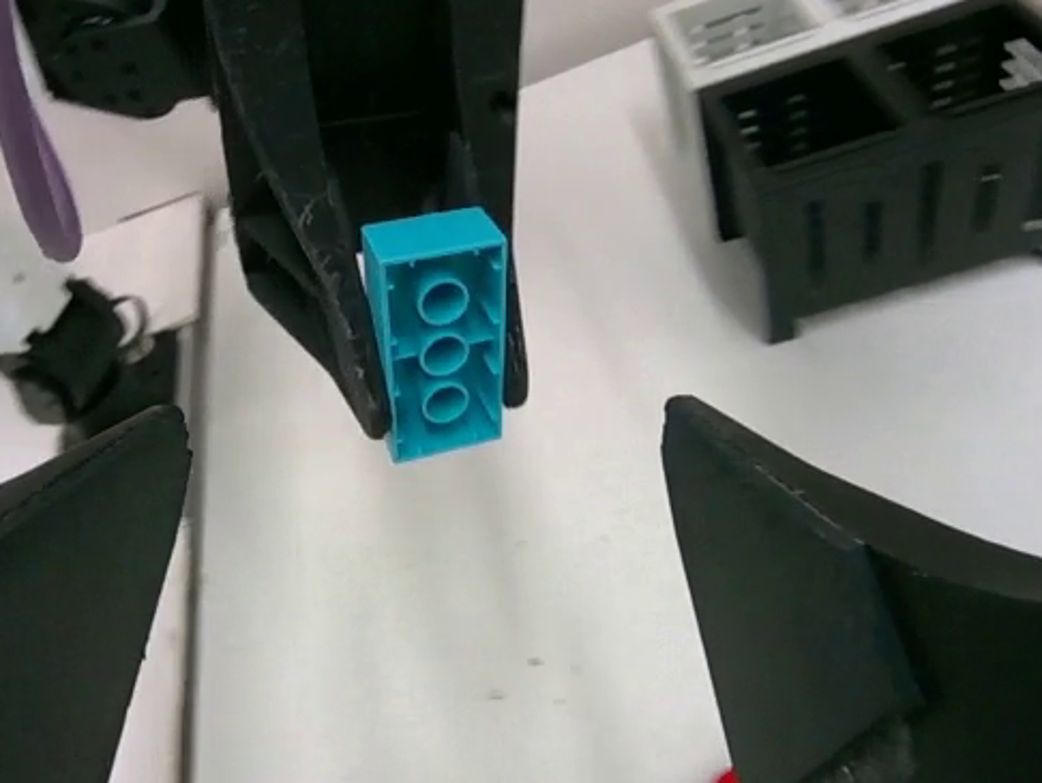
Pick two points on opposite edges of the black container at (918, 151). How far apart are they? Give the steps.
Physical size ≈ 14.9 cm
Edge pixels: (881, 31), (951, 274)
Size in the image = √((951 − 881)² + (274 − 31)²) = 253 px
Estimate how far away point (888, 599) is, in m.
0.072
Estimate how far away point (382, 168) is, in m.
0.259
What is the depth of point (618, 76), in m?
0.781
